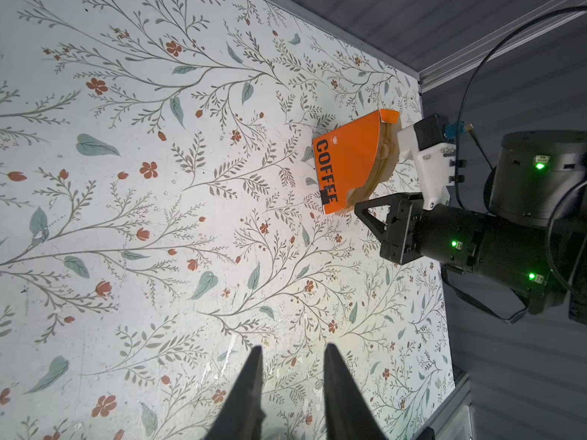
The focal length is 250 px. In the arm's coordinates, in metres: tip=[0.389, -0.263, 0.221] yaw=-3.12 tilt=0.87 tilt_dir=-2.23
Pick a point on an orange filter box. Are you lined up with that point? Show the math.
Orange filter box: at (354, 161)
Where the gripper would land if lowered vertically: (168, 299)
Offset right in the picture ≈ 0.204 m
Offset up in the picture ≈ 0.159 m
Picture right, in the arm's axes = (cos(yaw), sin(yaw)) = (cos(-3.12), sin(-3.12)) = (-1.000, -0.022)
Picture up, in the arm's axes = (-sin(yaw), cos(yaw)) = (0.022, -1.000)
Move = offset right · picture right + offset up · picture up = 0.204 · (-1.000, -0.022) + 0.159 · (0.022, -1.000) = (-0.201, -0.163) m
Target = tip + move = (0.389, -0.263) + (-0.201, -0.163) = (0.188, -0.426) m
Distance to move = √((-0.201)² + (-0.163)²) = 0.259 m
Lined up (within 0.02 m)? 0.259 ≥ 0.02, so no
